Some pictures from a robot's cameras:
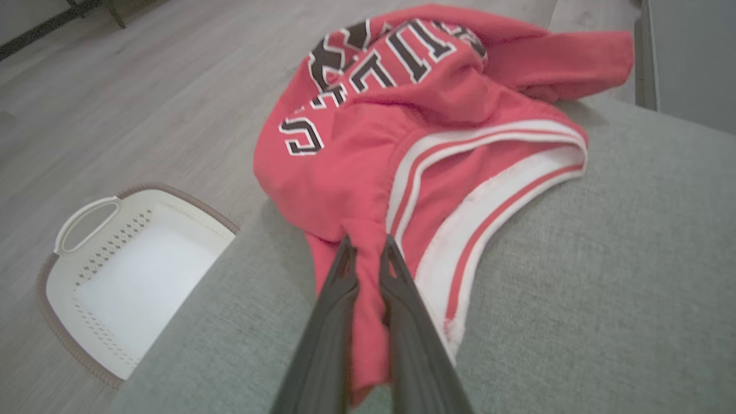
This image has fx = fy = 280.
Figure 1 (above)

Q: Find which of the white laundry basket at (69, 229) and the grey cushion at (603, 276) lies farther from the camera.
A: The white laundry basket
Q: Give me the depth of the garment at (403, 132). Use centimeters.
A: 14.6 cm
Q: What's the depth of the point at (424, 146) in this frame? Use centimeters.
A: 14.7 cm
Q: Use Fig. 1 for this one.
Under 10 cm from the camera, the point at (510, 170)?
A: No
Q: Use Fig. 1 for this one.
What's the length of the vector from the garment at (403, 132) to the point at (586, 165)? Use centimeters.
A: 12.6 cm
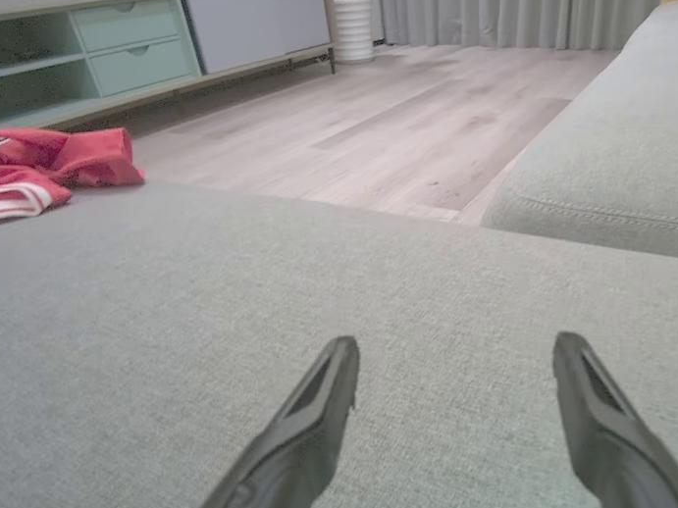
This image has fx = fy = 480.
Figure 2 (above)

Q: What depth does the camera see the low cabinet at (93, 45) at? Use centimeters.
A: 200.7 cm
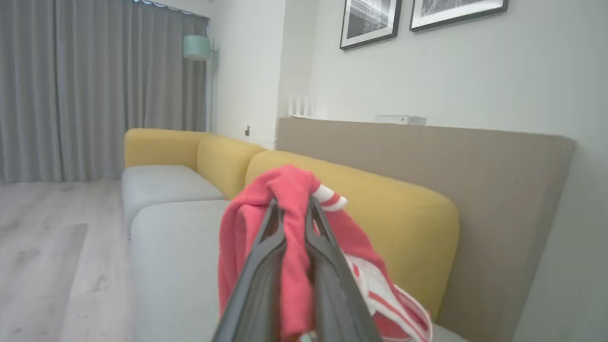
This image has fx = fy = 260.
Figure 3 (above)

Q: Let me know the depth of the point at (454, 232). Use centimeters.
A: 82.7 cm
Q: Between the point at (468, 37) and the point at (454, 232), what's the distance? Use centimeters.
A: 85.5 cm
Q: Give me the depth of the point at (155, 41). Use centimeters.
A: 302.4 cm
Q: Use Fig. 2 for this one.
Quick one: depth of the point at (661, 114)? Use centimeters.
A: 51.2 cm
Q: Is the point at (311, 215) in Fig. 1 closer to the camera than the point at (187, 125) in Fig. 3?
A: Yes
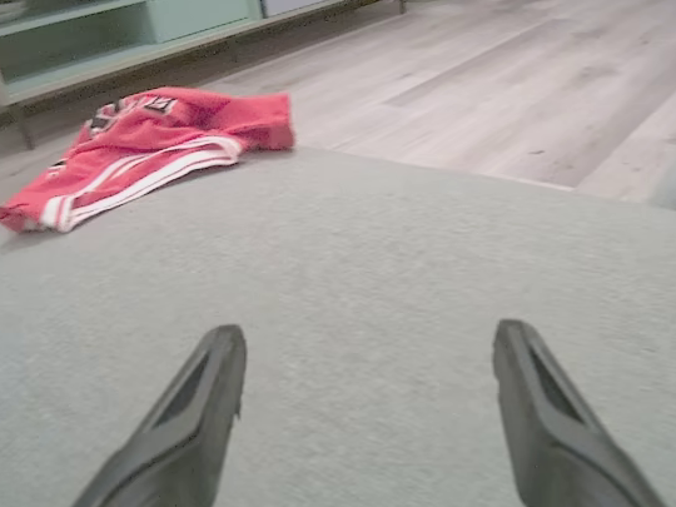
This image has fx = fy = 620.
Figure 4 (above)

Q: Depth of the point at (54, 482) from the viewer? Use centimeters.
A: 25.0 cm
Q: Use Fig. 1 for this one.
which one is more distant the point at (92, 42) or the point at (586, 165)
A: The point at (92, 42)
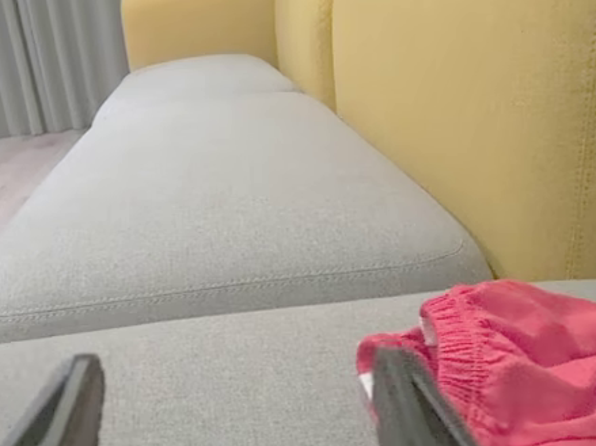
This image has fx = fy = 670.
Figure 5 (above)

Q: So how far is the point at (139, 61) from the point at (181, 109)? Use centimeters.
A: 150.4 cm
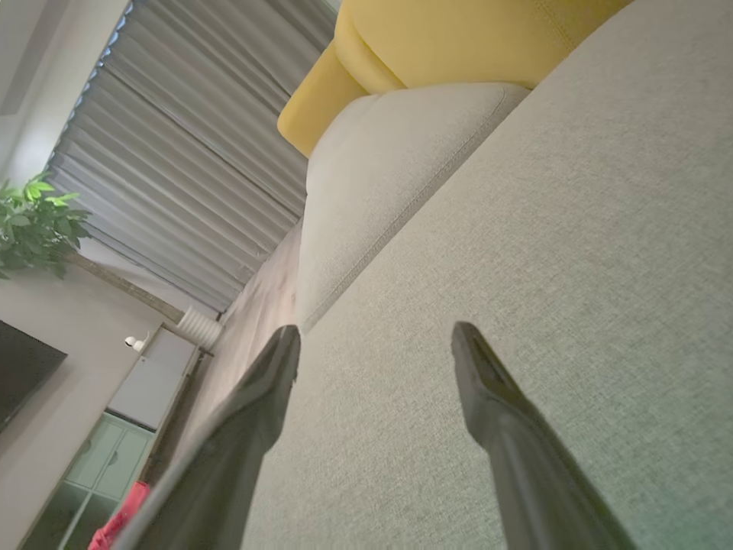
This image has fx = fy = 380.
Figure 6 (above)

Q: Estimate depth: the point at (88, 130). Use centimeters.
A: 341.8 cm
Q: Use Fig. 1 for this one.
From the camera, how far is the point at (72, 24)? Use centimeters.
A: 112.5 cm
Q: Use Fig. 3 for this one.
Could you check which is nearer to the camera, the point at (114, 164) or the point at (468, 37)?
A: The point at (468, 37)
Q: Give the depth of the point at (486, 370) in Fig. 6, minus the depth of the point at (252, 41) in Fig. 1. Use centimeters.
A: -87.4 cm
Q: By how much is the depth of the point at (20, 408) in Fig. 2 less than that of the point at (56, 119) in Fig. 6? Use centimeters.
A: 310.7 cm
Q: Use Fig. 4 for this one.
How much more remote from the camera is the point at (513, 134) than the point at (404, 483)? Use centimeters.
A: 132.5 cm
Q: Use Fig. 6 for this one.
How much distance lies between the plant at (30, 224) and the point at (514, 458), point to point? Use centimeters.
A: 370.0 cm
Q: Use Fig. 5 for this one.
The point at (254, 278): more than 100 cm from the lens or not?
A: No
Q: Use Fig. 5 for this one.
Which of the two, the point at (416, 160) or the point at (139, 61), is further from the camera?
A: The point at (139, 61)
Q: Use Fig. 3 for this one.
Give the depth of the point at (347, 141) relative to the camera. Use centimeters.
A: 132.7 cm
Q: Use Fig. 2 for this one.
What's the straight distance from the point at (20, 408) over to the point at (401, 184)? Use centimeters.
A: 126.2 cm
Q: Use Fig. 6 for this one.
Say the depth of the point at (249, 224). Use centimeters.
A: 388.3 cm
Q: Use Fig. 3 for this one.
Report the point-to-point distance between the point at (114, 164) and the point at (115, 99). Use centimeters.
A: 76.9 cm
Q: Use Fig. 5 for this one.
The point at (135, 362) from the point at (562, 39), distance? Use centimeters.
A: 43.1 cm
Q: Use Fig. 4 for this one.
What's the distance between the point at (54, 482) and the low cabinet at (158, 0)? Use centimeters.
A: 210.8 cm
